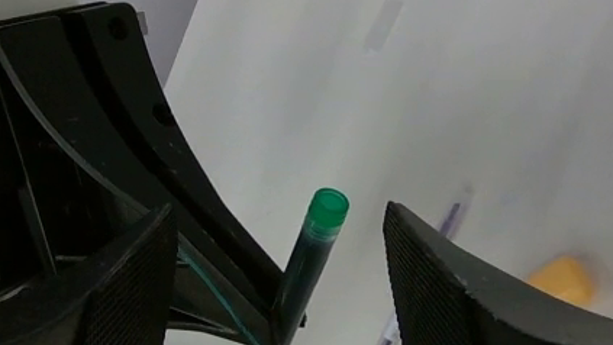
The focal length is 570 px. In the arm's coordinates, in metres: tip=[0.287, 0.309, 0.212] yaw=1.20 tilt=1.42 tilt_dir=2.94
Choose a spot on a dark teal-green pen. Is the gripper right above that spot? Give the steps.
Dark teal-green pen: at (326, 212)
Going straight down, the gripper lands at: (595, 308)
Gap right in the picture ~ 0.015 m (measured in the arm's xy plane; from this camera angle, the point appears left of the landing spot)
Gap up in the picture ~ -0.002 m
Picture right, in the arm's axes = (cos(yaw), sin(yaw)) = (cos(1.20), sin(1.20)) = (0.362, 0.932)
Picture up, in the arm's axes = (-sin(yaw), cos(yaw)) = (-0.932, 0.362)
Move = gap right * picture right + gap up * picture up = 0.015 * (0.362, 0.932) + (-0.002) * (-0.932, 0.362) = (0.007, 0.013) m
Target = tip + move = (0.287, 0.309) + (0.007, 0.013) = (0.294, 0.322) m
Distance to move = sqrt(0.007**2 + 0.013**2) = 0.015 m
Lined up (within 0.02 m)? 0.015 < 0.02, so yes
